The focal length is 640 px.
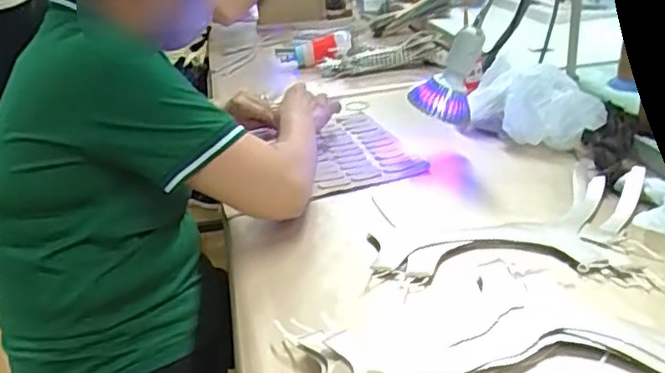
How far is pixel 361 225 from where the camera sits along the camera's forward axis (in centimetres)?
71.9

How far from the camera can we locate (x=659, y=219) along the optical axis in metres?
0.628

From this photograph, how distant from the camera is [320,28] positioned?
1.425 metres

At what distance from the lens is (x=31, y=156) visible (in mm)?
674

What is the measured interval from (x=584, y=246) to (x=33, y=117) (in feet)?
1.888

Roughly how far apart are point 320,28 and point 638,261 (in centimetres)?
98.0

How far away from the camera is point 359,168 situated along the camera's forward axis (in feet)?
2.768

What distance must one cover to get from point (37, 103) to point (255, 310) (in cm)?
31.6

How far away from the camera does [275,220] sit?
28.73 inches

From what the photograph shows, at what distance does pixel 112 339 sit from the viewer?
734 millimetres

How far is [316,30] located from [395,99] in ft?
1.378

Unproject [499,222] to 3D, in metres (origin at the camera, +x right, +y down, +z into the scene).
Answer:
(0.180, 0.039, 0.688)

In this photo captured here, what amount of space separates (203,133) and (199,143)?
0.040 feet

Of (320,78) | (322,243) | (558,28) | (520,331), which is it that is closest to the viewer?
(520,331)

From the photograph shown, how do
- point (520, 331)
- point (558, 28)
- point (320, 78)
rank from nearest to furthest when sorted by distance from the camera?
point (520, 331)
point (558, 28)
point (320, 78)

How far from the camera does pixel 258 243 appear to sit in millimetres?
722

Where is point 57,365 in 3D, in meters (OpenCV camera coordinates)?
(-0.310, 0.202, 0.720)

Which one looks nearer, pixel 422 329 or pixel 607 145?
pixel 422 329

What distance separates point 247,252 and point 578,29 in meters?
0.640

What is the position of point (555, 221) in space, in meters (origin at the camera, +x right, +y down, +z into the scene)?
(0.237, 0.037, 0.679)

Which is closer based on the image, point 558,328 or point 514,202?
point 558,328

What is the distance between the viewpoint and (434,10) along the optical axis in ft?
4.597

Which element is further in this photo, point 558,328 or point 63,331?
point 63,331
